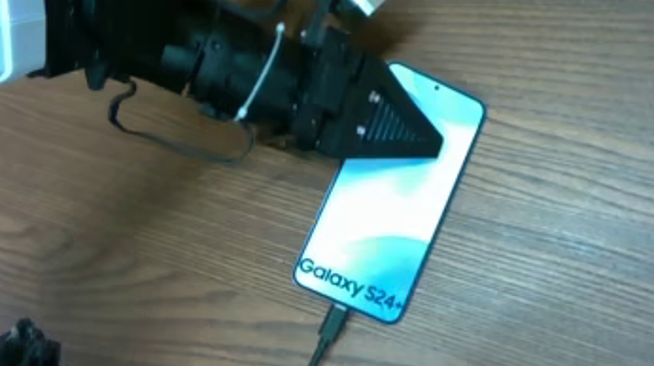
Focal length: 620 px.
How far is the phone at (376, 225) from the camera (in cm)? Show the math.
Physical size: about 16.3 cm
Edge pixels: (342, 305), (439, 81)
Size in pixels = sqrt((439 - 342)^2 + (305 - 81)^2) = 244 px
Distance from the camera = focal length * physical size / size in pixels = 620 * 16.3 / 244 = 41.4 cm
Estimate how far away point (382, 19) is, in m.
0.455
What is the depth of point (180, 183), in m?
0.454
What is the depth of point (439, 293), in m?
0.395
